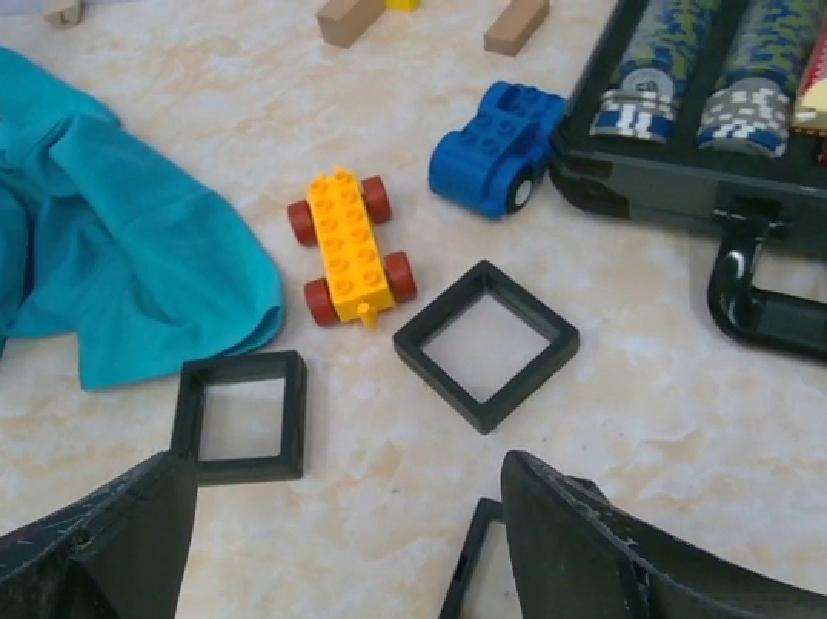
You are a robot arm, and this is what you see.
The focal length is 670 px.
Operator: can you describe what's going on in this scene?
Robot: a gripper is over a pale, marbled surface with toys and other items spread across it. there's a yellow toy car base with dark red wheels, a blue toy vehicle, some black square frames and a teal cloth. an open black case with poker chips sits at the upper right, and a few small blocks are near the top.
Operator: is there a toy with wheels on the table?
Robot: yes, there's at least one toy vehicle with wheels.
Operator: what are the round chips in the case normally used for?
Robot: they're normally used for betting in games like poker.
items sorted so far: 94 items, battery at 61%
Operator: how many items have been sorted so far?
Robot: 94 items
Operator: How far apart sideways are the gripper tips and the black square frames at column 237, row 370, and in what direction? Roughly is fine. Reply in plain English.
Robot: I'd say 7 centimetres to the left.
